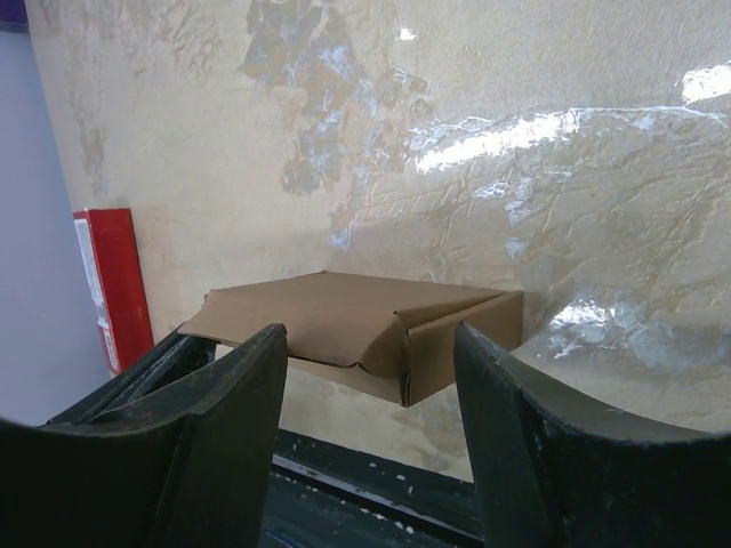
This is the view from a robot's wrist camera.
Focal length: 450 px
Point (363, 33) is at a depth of 9 in.
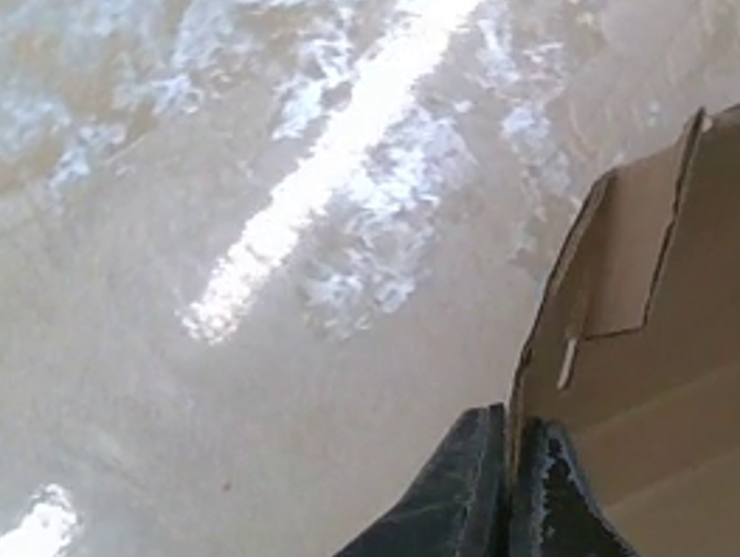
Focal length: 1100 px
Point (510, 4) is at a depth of 11 in.
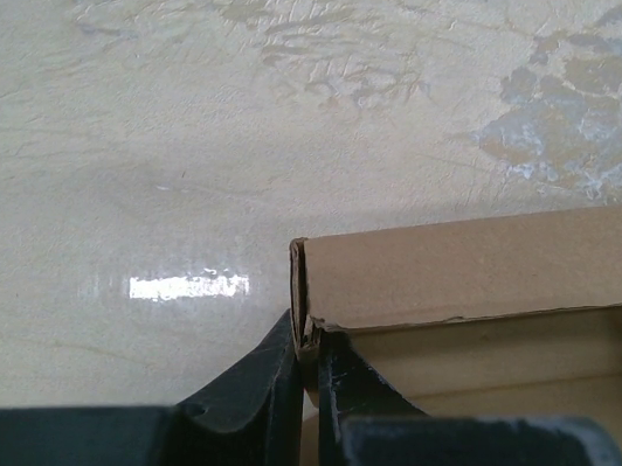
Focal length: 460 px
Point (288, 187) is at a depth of 7 in.
